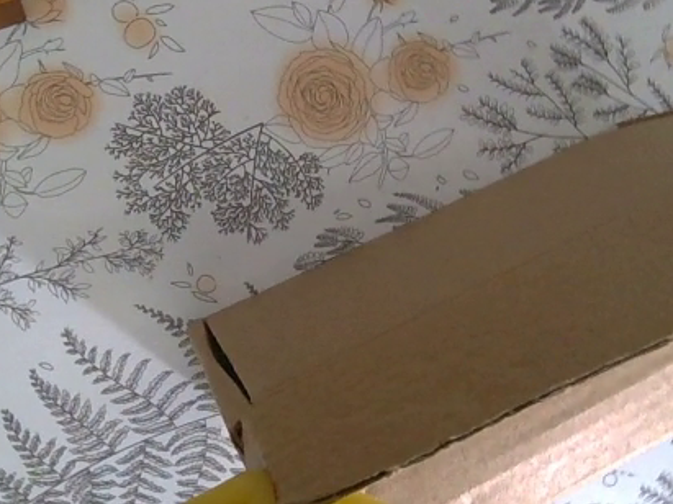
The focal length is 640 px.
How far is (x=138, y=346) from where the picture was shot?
0.785ft

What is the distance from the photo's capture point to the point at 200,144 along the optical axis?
250mm

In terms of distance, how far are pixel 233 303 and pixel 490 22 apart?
162 mm

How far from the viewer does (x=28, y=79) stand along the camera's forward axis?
23.5 cm

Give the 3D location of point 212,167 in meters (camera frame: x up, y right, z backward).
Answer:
(0.033, -0.049, -0.250)

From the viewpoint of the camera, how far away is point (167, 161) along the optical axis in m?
0.25

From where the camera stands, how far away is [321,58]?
26.3 centimetres

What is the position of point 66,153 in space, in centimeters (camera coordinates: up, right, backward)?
(3.8, -10.4, -23.7)

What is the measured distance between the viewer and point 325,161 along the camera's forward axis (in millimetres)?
261

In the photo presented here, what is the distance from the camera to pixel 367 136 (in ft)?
0.87

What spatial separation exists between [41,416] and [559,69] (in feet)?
0.84

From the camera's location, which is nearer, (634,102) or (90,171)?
(90,171)

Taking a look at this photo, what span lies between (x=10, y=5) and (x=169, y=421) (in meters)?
0.17

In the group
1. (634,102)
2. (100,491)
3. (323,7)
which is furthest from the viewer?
(634,102)

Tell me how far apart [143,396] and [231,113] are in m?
0.12

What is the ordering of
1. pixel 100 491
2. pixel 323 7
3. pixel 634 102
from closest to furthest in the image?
pixel 100 491, pixel 323 7, pixel 634 102

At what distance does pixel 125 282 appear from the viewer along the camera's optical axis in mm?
239

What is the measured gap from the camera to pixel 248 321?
22.4 cm

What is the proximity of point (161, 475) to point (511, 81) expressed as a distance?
0.22 meters

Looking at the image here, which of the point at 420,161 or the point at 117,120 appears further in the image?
the point at 420,161

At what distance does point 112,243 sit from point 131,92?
6.0 cm

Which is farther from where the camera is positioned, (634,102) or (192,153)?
(634,102)

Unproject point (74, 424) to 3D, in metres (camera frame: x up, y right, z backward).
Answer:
(-0.066, -0.100, -0.232)
